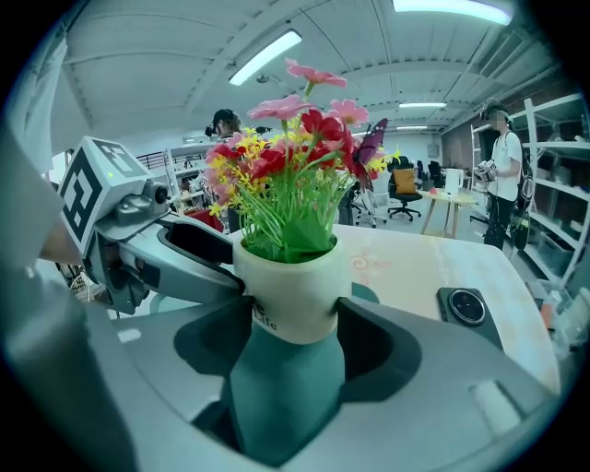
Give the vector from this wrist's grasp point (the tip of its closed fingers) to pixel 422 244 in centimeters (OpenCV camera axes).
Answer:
(29.5, -2.2, 14.6)

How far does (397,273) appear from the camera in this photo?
0.660ft

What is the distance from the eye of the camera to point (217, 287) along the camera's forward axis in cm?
8.8

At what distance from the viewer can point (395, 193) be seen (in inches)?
88.08

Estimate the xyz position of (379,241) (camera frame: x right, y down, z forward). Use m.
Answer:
(0.197, 0.026, 0.301)

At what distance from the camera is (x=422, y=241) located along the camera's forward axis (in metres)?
0.265

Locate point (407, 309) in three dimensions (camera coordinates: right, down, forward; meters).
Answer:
(0.146, 0.102, 0.139)

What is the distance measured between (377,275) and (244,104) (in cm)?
410.6

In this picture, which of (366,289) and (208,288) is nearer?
(208,288)

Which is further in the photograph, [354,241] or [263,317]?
[354,241]

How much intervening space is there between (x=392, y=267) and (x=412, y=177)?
2.928 m

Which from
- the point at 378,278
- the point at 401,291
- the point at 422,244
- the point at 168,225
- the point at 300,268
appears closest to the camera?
the point at 300,268

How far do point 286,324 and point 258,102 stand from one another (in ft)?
13.654

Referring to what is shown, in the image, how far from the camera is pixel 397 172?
7.144ft

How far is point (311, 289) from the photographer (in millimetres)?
85

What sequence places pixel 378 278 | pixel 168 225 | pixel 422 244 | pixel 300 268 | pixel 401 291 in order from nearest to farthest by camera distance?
pixel 300 268, pixel 168 225, pixel 401 291, pixel 378 278, pixel 422 244

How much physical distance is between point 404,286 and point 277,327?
196 mm

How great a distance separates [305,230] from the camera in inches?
3.74

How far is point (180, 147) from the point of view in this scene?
1678mm

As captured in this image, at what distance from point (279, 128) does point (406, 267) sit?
513.3cm

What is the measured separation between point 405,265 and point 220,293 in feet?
0.919

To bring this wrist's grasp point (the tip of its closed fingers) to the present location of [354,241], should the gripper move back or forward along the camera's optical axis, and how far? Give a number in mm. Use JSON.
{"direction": "forward", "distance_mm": 219}

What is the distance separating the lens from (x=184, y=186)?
2.022 meters

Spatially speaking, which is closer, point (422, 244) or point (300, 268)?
point (300, 268)

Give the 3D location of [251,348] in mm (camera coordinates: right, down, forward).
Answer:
(-52, 136, 130)

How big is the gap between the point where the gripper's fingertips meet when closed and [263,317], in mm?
25

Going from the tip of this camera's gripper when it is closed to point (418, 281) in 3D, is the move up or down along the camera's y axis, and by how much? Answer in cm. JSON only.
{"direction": "down", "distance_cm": 2.7}
